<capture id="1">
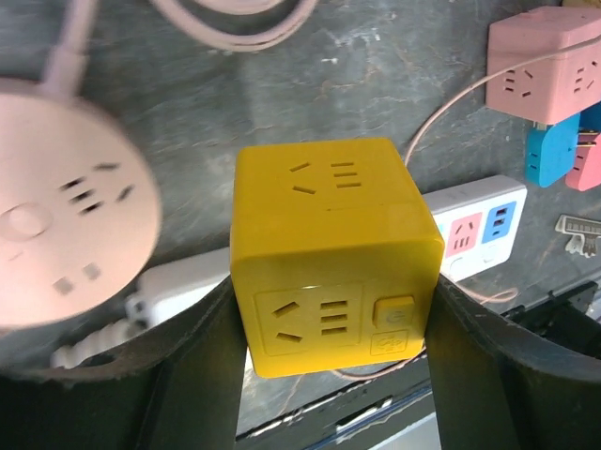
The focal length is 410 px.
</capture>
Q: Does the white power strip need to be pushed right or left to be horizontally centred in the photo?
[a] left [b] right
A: b
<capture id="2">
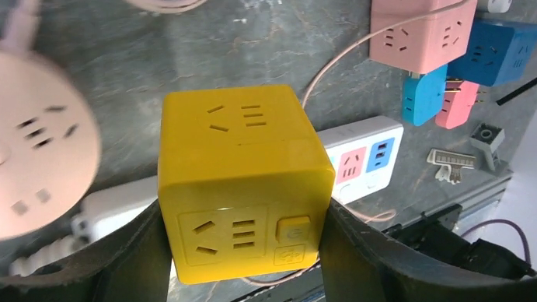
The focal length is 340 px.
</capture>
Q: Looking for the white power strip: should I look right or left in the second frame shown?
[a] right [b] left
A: b
